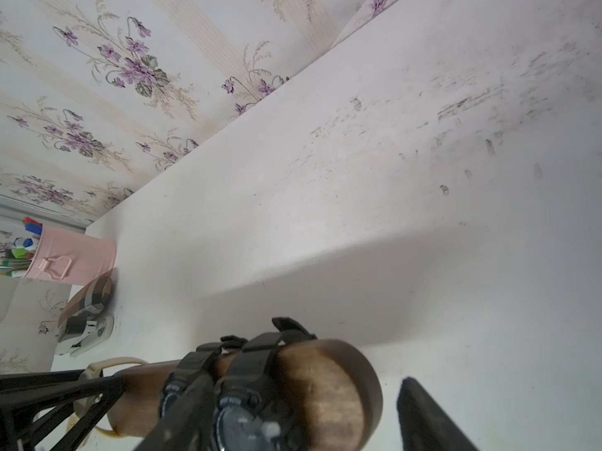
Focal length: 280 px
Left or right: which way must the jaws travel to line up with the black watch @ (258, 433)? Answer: left
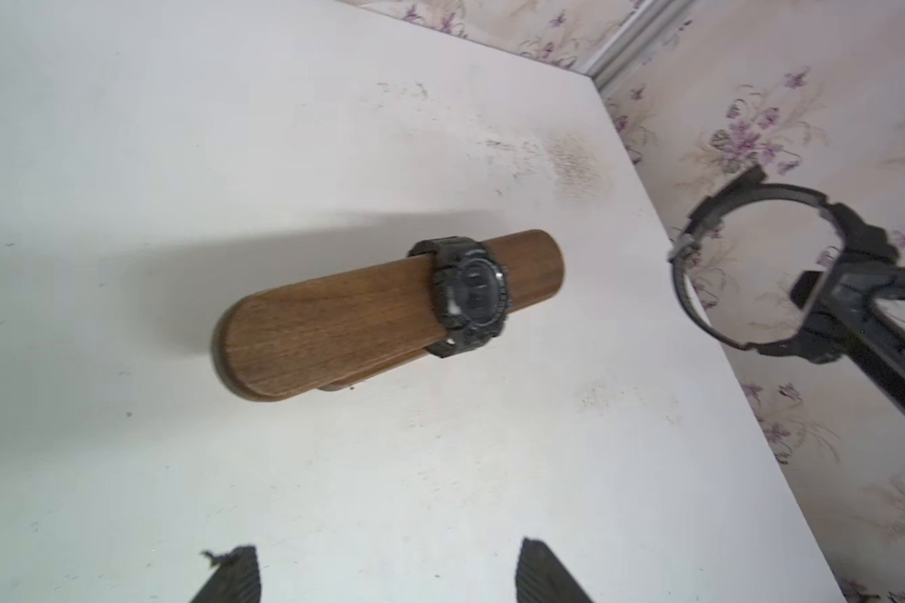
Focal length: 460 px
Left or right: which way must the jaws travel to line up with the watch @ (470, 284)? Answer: right
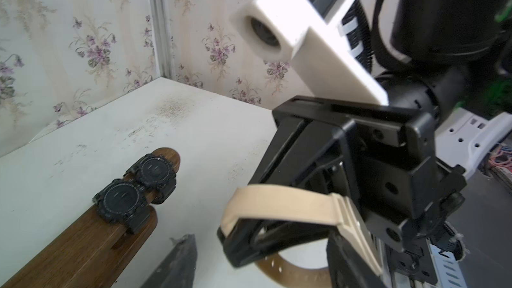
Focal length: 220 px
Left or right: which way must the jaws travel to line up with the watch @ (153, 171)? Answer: left
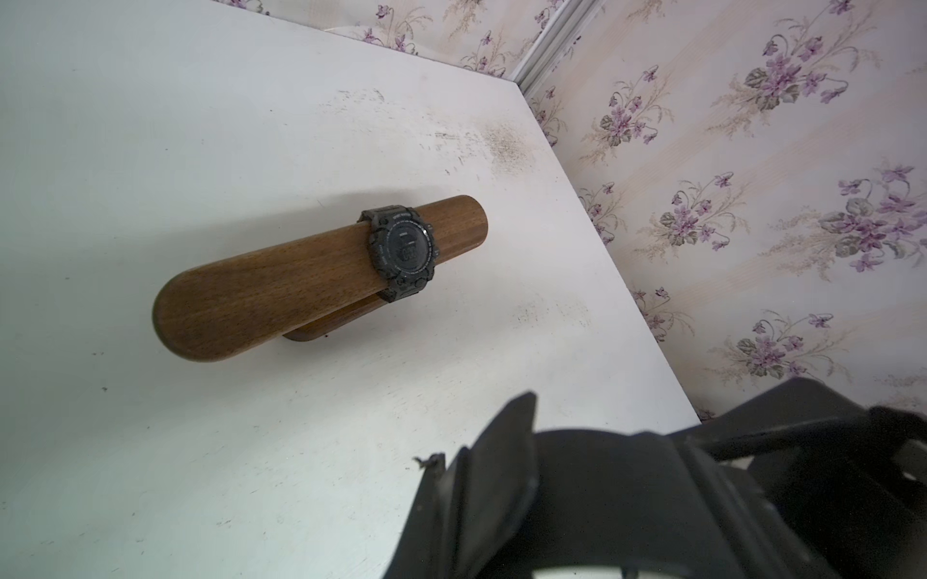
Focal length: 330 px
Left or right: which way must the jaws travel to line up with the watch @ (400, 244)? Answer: left
